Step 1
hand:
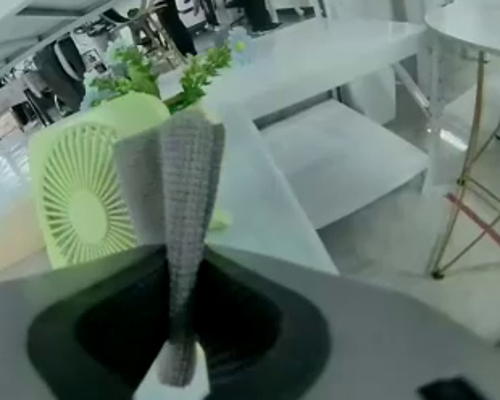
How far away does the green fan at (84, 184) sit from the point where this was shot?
5.0 inches
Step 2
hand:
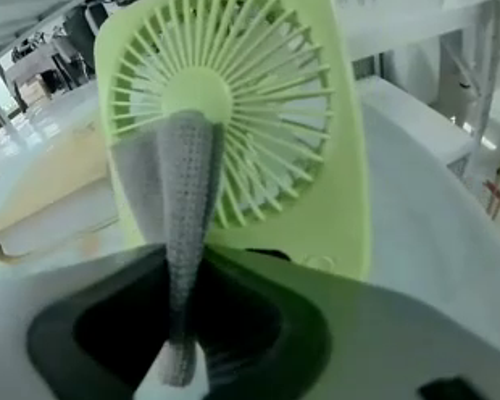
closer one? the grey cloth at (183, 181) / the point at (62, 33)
the grey cloth at (183, 181)
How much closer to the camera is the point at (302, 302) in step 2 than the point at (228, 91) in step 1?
16.8 inches
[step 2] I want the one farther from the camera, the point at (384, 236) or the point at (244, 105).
the point at (384, 236)
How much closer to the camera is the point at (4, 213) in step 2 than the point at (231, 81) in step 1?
14.7 inches
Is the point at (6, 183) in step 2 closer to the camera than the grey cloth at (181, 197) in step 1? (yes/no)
no
